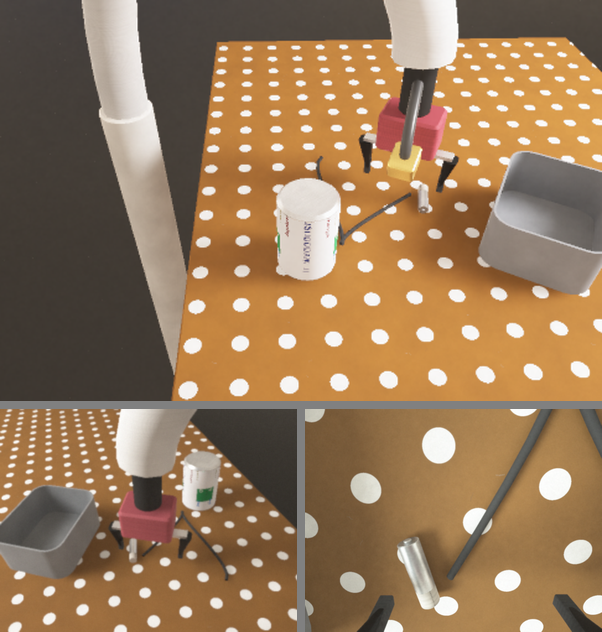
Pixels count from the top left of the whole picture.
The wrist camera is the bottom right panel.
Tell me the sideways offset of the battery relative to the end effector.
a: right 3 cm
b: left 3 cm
b: left 3 cm
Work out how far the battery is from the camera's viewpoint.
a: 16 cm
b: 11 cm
b: 11 cm
